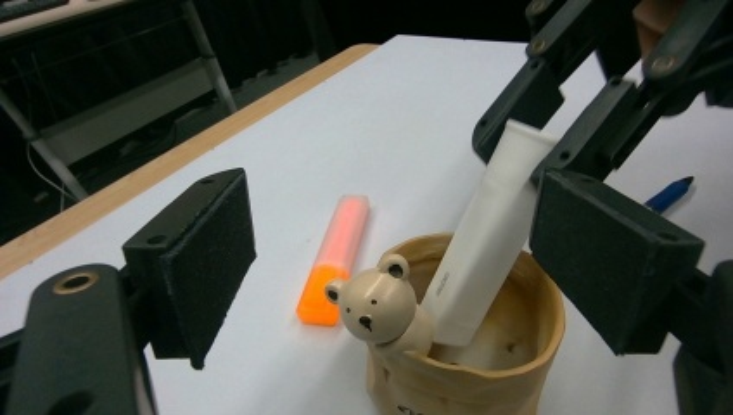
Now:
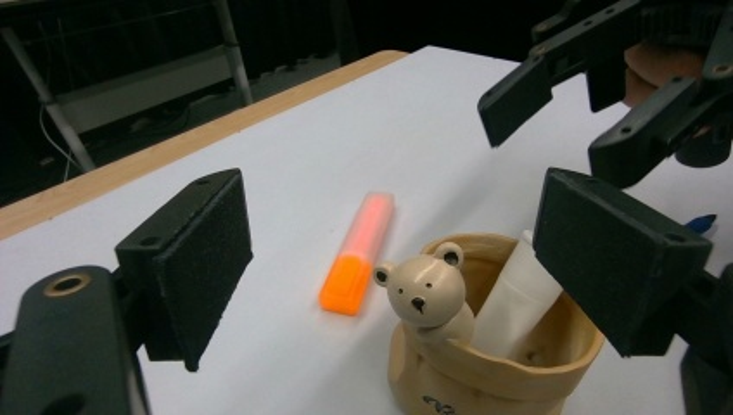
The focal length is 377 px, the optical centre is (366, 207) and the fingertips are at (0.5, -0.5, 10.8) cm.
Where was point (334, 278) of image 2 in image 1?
[310, 291]
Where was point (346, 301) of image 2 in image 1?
[324, 313]
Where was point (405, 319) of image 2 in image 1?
[357, 337]
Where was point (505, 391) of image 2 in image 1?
[469, 397]
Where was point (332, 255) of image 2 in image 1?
[309, 266]
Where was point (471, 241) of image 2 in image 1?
[431, 242]
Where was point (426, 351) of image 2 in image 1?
[388, 365]
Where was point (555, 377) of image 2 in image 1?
[516, 378]
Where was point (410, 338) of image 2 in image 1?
[373, 352]
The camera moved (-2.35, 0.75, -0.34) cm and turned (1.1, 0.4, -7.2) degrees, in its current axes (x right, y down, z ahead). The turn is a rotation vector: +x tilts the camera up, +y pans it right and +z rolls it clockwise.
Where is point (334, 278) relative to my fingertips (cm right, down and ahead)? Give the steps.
In image 1: (310, 291)
Lens distortion: small
Without the rotation = (310, 291) rotated by (-1.1, -0.4, 7.2) degrees = (296, 291)
Parallax in x = 296 − 334 = -38 px
Pixels from centre = 296 − 366 = -70 px
Depth = (focal length × move right − pixels from centre × move ahead) / parallax = (377 × (-2.35) − (-70) × (-0.34)) / (-38) = (-885.95 − 23.8) / (-38) = -909.75 / (-38) = 23.9 cm
Right of the camera = (x − centre x) × depth / focal length = (334 − 366) × 23.9 / 377 = -2.0 cm
Down from the camera = (y − centre y) × depth / focal length = (278 − 207) × 23.9 / 377 = 4.5 cm
Offset = (right, down, depth) − fingertips = (-2.0, 4.5, 23.9) − (0.5, -0.5, 10.8) = (-2.5, 5.0, 13.1) cm
Between the fingers? no
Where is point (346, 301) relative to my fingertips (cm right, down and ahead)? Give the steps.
In image 1: (324, 313)
Lens distortion: small
Without the rotation = (324, 313) rotated by (-1.1, -0.4, 7.2) degrees = (308, 315)
Parallax in x = 308 − 346 = -38 px
Pixels from centre = 308 − 366 = -58 px
Depth = (focal length × move right − pixels from centre × move ahead) / parallax = (377 × (-2.35) − (-58) × (-0.34)) / (-38) = (-885.95 − 19.72) / (-38) = -905.67 / (-38) = 23.8 cm
Right of the camera = (x − centre x) × depth / focal length = (346 − 366) × 23.8 / 377 = -1.3 cm
Down from the camera = (y − centre y) × depth / focal length = (301 − 207) × 23.8 / 377 = 5.9 cm
Offset = (right, down, depth) − fingertips = (-1.3, 5.9, 23.8) − (0.5, -0.5, 10.8) = (-1.8, 6.4, 13.0) cm
Between the fingers? no
